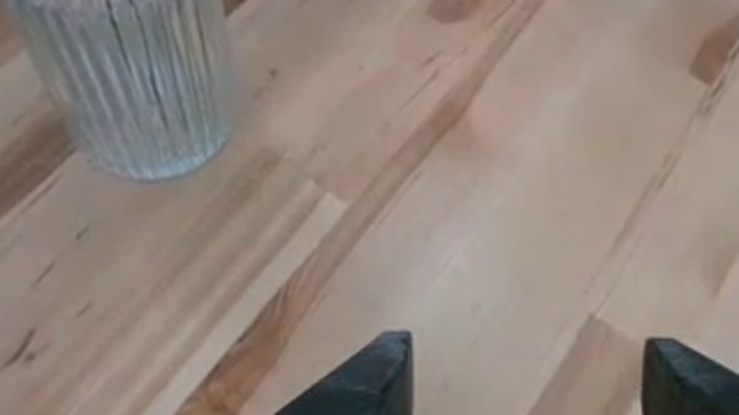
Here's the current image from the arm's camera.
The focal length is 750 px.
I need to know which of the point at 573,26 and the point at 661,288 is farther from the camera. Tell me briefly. the point at 573,26
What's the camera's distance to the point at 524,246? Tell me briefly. Roughly 27.4 centimeters.
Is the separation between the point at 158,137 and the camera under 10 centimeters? No
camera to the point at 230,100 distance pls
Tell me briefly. Somewhere near 27.3 centimeters.
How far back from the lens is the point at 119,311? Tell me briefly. Around 25.2 centimeters.
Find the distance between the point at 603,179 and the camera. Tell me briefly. The depth is 29.0 centimeters.
